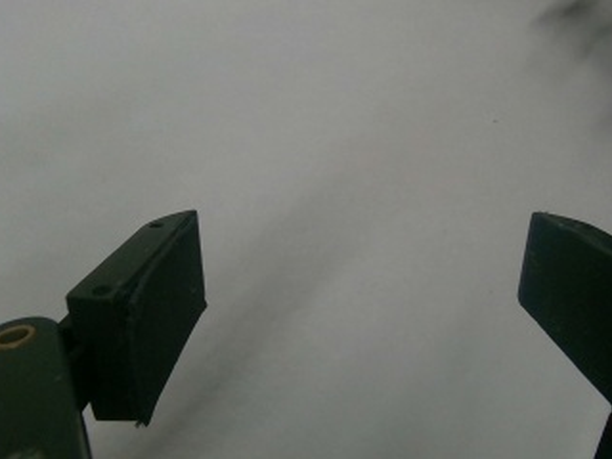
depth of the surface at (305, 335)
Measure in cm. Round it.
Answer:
15 cm
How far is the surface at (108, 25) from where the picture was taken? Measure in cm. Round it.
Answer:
19 cm
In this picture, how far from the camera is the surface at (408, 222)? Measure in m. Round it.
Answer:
0.18 m
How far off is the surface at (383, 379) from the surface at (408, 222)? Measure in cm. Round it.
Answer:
7 cm
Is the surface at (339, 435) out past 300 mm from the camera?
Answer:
no
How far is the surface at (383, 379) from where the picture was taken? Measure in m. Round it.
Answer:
0.15 m
